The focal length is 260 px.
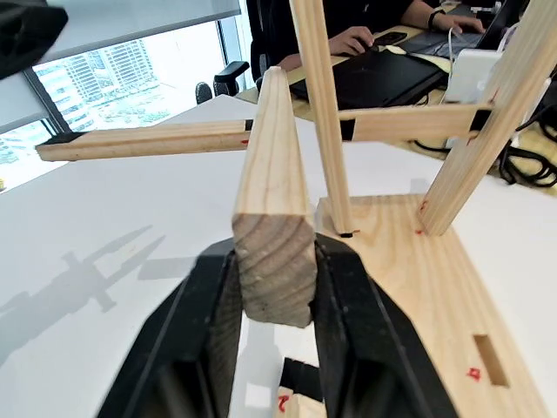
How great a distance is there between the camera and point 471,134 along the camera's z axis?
0.660ft

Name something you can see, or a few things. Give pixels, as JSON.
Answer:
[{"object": "crossbar", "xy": [149, 140]}]

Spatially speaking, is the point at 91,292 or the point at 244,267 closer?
the point at 244,267

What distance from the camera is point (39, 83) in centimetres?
107.8

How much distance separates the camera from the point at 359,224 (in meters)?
0.29

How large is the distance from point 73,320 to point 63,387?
66 mm

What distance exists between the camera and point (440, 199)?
24.5 centimetres

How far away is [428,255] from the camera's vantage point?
0.25m

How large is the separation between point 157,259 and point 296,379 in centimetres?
20.9

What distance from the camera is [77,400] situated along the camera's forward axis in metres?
0.22

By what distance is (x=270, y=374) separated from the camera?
0.719ft

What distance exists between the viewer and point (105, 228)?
0.36 meters

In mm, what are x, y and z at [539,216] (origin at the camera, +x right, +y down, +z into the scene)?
(313, -10, 314)

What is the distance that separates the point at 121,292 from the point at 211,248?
0.27 metres

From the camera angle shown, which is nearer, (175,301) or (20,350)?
(175,301)

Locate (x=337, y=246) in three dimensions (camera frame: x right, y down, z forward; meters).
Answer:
(0.017, 0.007, 0.077)

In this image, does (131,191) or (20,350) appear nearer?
(20,350)

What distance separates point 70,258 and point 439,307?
0.41 meters
